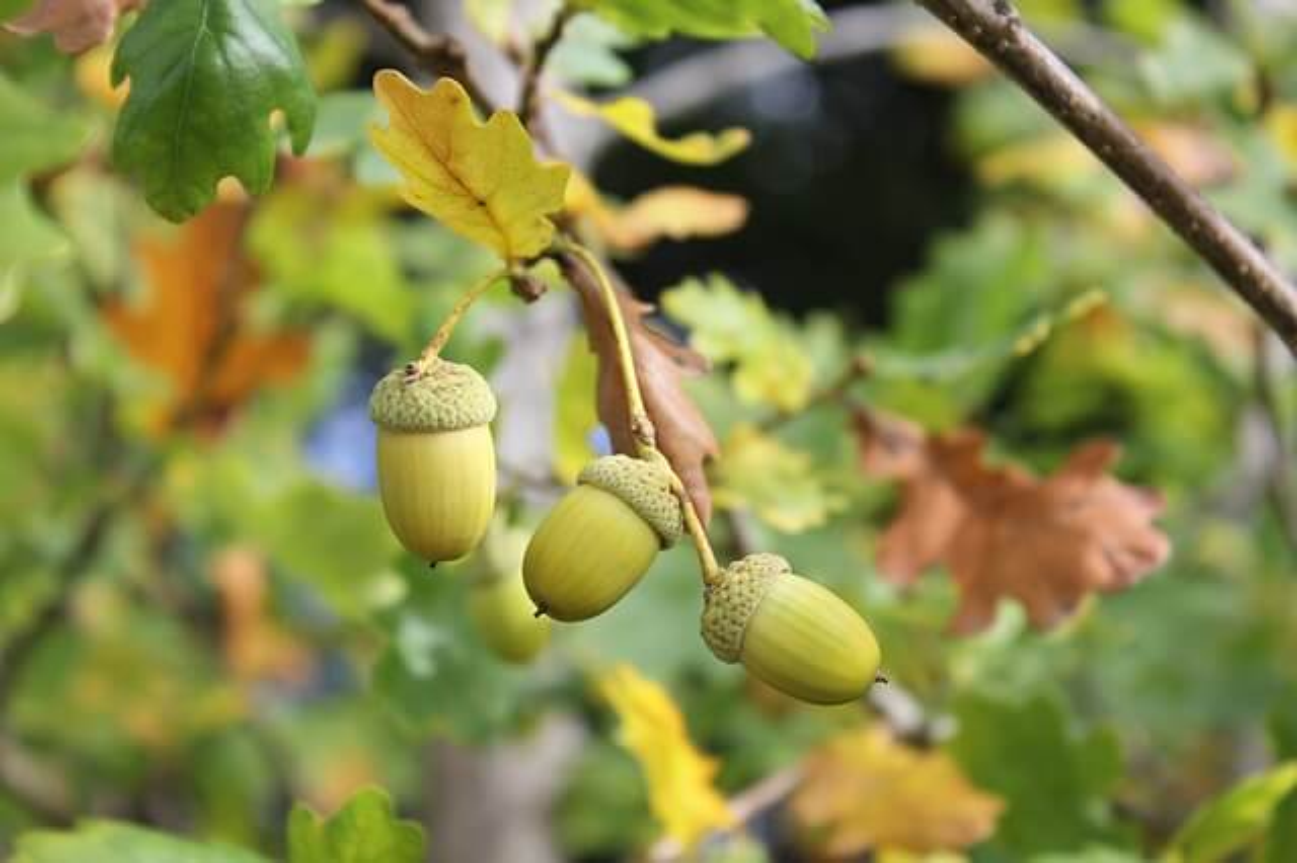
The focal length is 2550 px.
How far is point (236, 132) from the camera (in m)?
0.376
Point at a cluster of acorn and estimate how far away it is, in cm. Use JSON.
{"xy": [592, 545], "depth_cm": 35.5}
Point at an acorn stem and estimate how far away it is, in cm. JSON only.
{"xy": [641, 412], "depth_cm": 37.0}
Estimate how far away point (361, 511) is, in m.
0.633
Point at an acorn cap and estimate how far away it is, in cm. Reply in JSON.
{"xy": [432, 400], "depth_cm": 36.4}
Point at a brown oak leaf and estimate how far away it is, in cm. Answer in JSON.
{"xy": [1010, 521], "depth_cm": 50.7}
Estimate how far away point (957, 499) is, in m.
0.517
